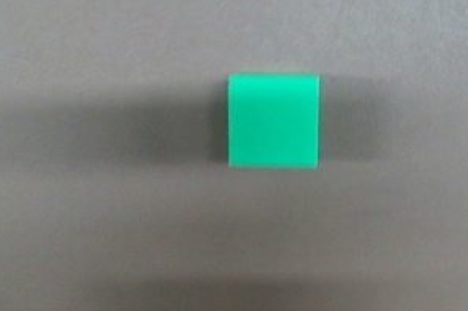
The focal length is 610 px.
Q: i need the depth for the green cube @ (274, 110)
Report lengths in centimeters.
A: 24.1cm.
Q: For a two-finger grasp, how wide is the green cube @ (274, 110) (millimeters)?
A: 36mm.
